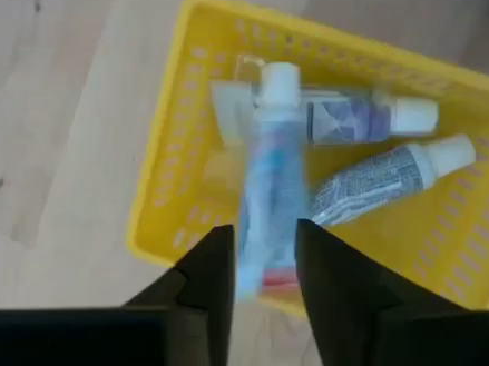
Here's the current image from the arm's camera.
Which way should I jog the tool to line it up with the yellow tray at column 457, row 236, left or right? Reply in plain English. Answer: Should be right.
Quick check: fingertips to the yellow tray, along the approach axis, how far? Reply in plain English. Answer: Around 4.7 cm forward.
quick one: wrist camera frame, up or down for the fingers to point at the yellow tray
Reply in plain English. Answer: Should be down.
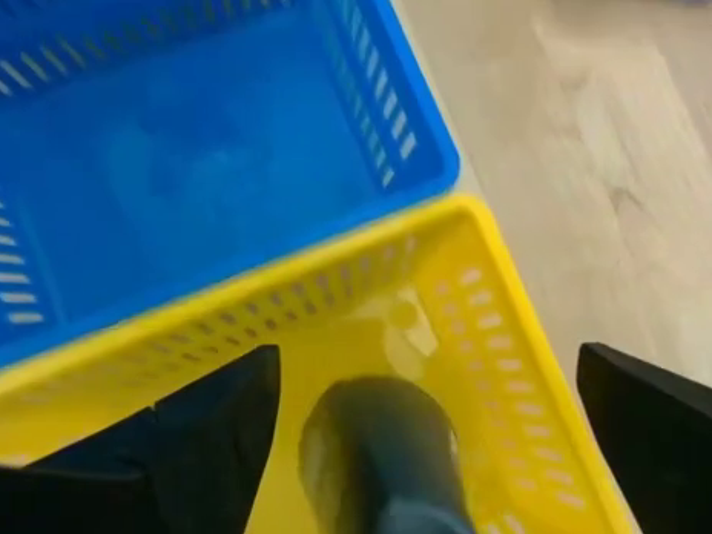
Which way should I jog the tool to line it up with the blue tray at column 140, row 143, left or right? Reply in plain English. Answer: Should be left.
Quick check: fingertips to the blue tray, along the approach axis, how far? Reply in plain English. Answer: Around 9.6 cm forward.
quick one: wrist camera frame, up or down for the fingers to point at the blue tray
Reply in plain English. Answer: Should be up.
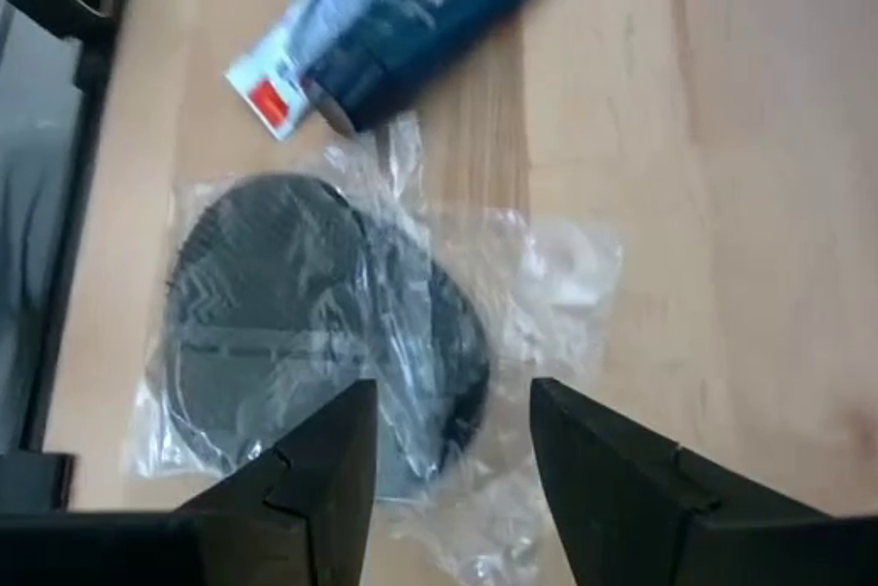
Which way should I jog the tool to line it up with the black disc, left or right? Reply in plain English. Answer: Should be left.
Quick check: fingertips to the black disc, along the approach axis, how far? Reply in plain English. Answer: Around 5.4 cm forward.
